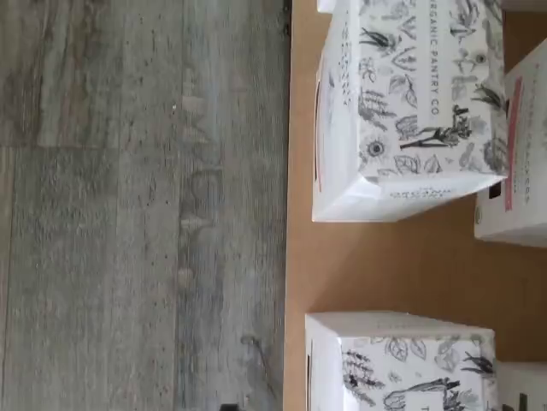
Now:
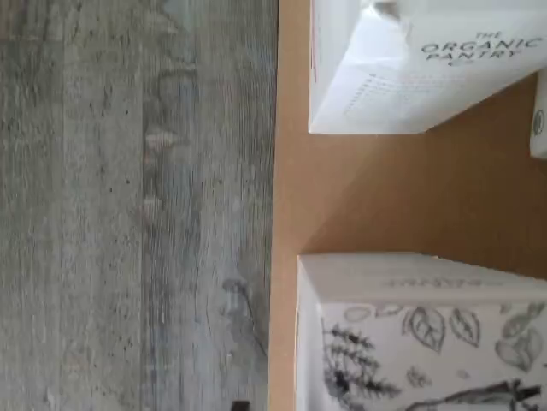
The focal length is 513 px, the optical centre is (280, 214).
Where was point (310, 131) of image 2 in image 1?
[313, 220]
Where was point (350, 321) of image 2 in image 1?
[357, 346]
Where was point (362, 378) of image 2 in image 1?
[364, 378]
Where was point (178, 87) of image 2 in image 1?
[207, 183]
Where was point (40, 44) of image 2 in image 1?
[100, 150]
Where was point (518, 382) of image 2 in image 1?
[447, 378]
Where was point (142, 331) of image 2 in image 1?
[175, 379]
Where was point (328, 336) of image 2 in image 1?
[345, 355]
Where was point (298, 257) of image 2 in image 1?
[306, 315]
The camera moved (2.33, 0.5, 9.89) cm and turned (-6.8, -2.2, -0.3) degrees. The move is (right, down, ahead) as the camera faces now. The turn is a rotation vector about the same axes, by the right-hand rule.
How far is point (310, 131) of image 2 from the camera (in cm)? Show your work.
In image 1: (313, 220)
Lens distortion: small
Without the rotation = (313, 220) rotated by (6.8, 2.2, 0.3) degrees = (333, 159)
Parallax in y = 159 - 131 = 28 px
Pixels from centre = 159 - 214 = -55 px
Depth = (focal length * move down - pixels from centre * move ahead) / parallax = (513 * 0.5 - (-55) * 9.89) / 28 = (256.5 - (-543.95)) / 28 = 800.45 / 28 = 28.6 cm
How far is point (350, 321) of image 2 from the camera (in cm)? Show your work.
In image 1: (357, 346)
Lens distortion: small
Without the rotation = (357, 346) rotated by (6.8, 2.2, 0.3) degrees = (375, 284)
Parallax in y = 284 - 321 = -37 px
Pixels from centre = 284 - 214 = 70 px
Depth = (focal length * move down - pixels from centre * move ahead) / parallax = (513 * 0.5 - 70 * 9.89) / (-37) = (256.5 - 692.3) / (-37) = -435.8 / (-37) = 11.8 cm
